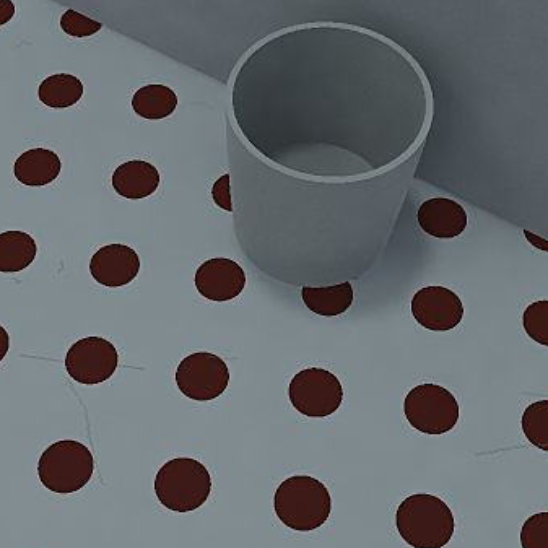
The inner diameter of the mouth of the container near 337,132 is 4.8cm.
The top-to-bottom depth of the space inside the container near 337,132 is 4.5cm.
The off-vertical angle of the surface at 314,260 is 4 deg.
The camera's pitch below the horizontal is 59 deg.
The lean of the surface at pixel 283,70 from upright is 2 deg.
